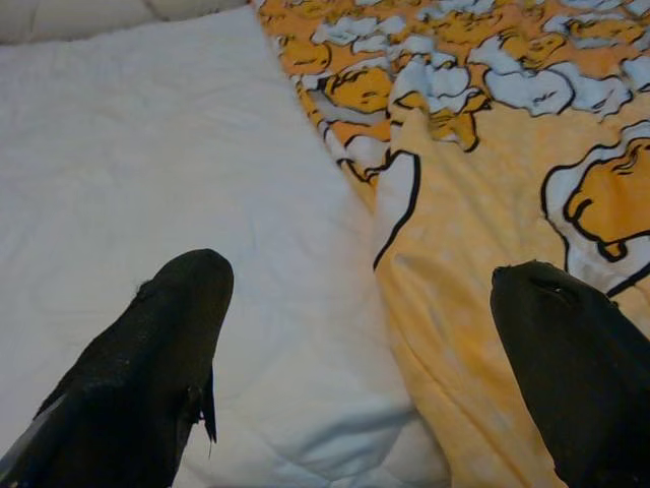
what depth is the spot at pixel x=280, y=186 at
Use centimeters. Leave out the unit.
46.7
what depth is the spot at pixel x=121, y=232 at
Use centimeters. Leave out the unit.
43.4
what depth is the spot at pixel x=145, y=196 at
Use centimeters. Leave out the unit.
47.7
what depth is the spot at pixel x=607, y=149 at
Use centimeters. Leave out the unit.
42.0
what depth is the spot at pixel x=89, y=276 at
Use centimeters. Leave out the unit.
39.0
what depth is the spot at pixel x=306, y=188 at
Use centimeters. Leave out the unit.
46.1
